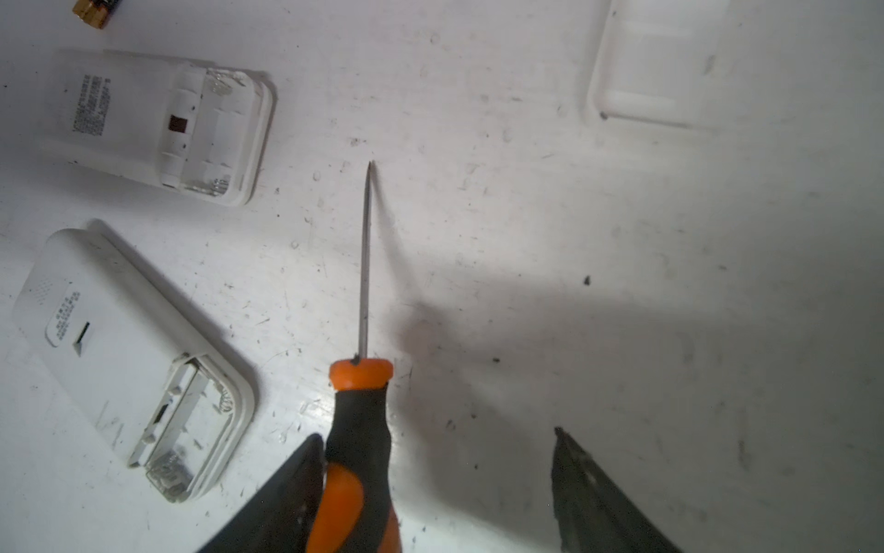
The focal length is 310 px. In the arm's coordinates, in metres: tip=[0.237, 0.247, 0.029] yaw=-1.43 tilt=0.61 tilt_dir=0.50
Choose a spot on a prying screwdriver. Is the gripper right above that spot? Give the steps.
Prying screwdriver: pixel (358, 421)
Where the gripper would land: (450, 424)
Offset right in the picture ≈ -0.021 m
Offset up in the picture ≈ 0.010 m
Picture right, in the arm's axes = (cos(yaw), sin(yaw)) = (cos(-1.43), sin(-1.43)) = (0.140, -0.990)
Picture up, in the arm's axes = (-sin(yaw), cos(yaw)) = (0.990, 0.140)
Move = offset right · picture right + offset up · picture up = -0.021 · (0.140, -0.990) + 0.010 · (0.990, 0.140) = (0.007, 0.022) m
Goal = tip + move = (0.237, 0.247) + (0.007, 0.022) = (0.244, 0.269) m
Distance to move = √(0.007² + 0.022²) = 0.023 m
Lined up (within 0.02 m)? 0.023 ≥ 0.02, so no
